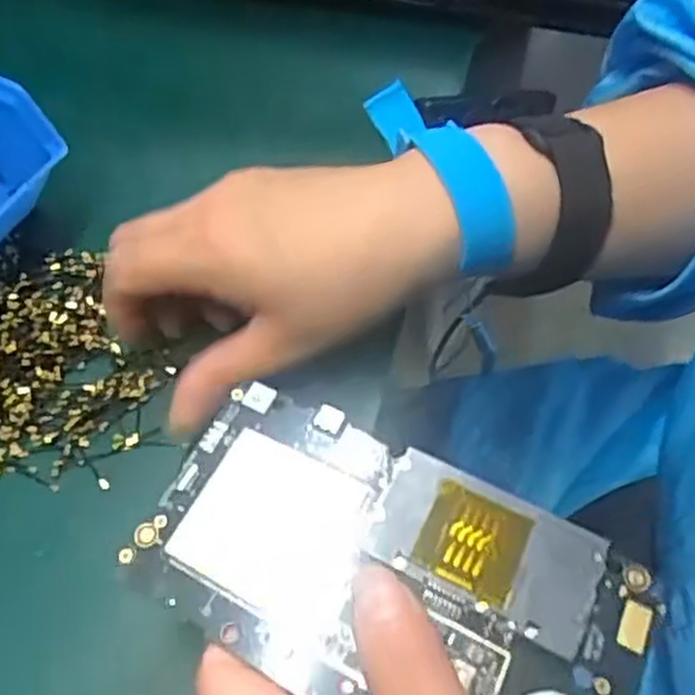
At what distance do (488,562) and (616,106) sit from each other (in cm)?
19.6

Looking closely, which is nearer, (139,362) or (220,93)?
(139,362)

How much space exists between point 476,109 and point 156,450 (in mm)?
182

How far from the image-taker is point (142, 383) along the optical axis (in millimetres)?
296

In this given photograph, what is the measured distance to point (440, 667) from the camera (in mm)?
188

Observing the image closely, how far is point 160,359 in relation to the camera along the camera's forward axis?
30.0 centimetres

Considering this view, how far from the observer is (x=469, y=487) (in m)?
0.221

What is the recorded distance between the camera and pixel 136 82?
1.336 feet

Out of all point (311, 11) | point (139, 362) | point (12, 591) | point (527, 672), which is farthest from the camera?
point (311, 11)

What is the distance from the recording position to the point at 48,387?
0.291 meters

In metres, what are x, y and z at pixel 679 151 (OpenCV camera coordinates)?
(0.131, -0.079, 0.307)

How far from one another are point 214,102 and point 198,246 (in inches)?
7.57

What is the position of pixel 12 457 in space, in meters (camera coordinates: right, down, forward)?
(-0.119, 0.037, 0.279)

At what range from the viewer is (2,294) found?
0.305 m

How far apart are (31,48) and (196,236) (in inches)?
9.63

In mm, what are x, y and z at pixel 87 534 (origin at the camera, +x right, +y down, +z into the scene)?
(-88, 61, 270)

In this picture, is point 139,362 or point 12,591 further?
point 139,362

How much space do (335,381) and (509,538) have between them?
9.5cm

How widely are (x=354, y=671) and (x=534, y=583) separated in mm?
50

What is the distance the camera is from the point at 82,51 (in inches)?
16.12

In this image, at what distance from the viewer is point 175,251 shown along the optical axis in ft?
0.823

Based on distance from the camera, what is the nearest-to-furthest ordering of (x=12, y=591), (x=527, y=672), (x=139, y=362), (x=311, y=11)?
(x=527, y=672), (x=12, y=591), (x=139, y=362), (x=311, y=11)

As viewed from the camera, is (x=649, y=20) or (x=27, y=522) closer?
(x=27, y=522)
